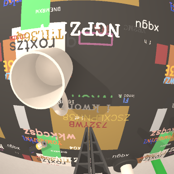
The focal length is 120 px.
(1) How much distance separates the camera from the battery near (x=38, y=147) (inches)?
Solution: It's about 11.4 inches away.
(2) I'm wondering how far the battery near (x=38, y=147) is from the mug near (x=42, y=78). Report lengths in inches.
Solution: My estimate is 8.1 inches.
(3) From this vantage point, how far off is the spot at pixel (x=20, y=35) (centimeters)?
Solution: 20.1 centimeters from the camera.
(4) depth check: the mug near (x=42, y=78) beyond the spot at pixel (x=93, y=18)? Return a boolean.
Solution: True
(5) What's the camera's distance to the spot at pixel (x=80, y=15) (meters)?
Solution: About 0.191 meters.
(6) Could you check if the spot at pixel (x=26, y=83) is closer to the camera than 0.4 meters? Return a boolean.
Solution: True
